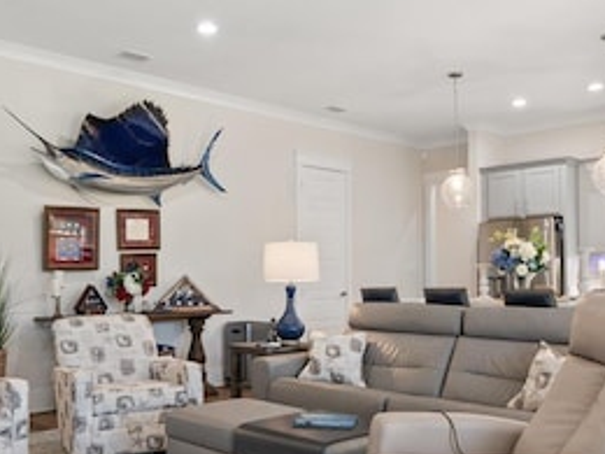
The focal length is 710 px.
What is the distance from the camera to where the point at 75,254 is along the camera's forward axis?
5.47 meters

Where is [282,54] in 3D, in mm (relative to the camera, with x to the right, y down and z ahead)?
(-174, -1350, 5649)

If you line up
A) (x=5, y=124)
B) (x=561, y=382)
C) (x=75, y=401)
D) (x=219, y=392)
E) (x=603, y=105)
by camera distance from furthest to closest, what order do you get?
(x=603, y=105) > (x=219, y=392) > (x=5, y=124) > (x=75, y=401) > (x=561, y=382)

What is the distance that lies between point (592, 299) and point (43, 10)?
3758 mm

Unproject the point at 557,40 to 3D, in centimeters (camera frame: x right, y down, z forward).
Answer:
(186, -137, 549)

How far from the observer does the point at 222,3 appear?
15.0 feet

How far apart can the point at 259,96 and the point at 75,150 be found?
208 cm

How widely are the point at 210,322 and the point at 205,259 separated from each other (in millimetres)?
592

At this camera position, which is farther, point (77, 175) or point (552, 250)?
point (552, 250)

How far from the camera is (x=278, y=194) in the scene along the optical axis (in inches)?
287

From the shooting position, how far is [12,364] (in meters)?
5.07

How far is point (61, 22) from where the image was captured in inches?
189

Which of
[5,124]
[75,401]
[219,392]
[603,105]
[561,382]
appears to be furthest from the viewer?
[603,105]

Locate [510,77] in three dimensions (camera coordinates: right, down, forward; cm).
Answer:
(182, -131, 651)

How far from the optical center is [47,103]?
17.9 ft

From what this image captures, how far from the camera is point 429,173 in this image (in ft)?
30.8

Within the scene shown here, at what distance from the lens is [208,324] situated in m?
6.52

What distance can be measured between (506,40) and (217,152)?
2703mm

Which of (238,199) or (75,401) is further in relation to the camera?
(238,199)

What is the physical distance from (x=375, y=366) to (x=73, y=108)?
3.17 metres

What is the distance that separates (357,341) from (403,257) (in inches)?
185

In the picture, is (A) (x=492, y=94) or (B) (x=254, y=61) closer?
(B) (x=254, y=61)

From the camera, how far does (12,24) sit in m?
4.81
